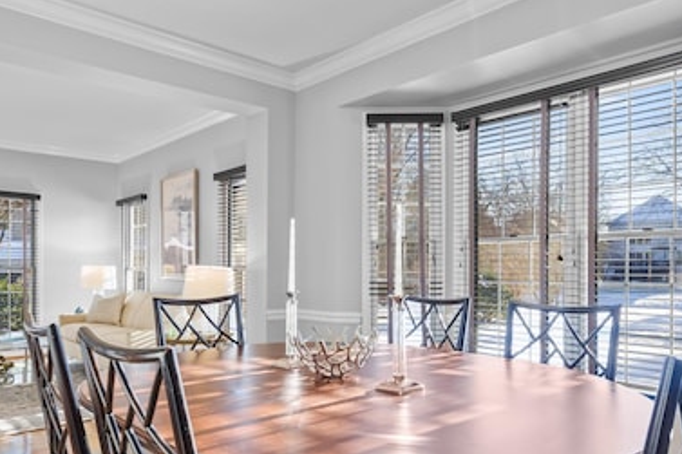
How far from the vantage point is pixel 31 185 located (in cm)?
744

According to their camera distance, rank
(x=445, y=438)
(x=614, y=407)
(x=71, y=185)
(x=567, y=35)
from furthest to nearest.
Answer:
1. (x=71, y=185)
2. (x=567, y=35)
3. (x=614, y=407)
4. (x=445, y=438)

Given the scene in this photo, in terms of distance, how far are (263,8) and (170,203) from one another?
3895 mm

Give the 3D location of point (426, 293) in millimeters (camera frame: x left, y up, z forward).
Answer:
(-618, -488, 4124)

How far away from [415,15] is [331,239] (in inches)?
65.0

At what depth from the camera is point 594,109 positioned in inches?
131

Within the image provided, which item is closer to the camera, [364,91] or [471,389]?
[471,389]

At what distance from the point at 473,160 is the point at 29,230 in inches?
234

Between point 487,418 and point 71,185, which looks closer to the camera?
point 487,418

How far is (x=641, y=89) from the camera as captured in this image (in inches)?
123

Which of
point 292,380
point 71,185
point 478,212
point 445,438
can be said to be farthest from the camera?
point 71,185

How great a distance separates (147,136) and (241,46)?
333cm

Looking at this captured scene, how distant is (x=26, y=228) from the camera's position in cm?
739

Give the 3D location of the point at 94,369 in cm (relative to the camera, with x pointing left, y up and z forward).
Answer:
(54, -31, 126)

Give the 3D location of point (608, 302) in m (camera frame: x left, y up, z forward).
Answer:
(-1.51, -0.43, 3.18)

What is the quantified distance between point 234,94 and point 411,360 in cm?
271

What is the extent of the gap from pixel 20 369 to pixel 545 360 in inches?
228

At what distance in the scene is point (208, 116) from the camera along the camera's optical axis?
5.97m

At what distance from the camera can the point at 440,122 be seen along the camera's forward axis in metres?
4.18

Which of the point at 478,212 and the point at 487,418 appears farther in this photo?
the point at 478,212

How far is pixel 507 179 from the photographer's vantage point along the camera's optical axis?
3.81m

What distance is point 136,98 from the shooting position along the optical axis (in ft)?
17.7

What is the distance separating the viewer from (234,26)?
3.69 metres
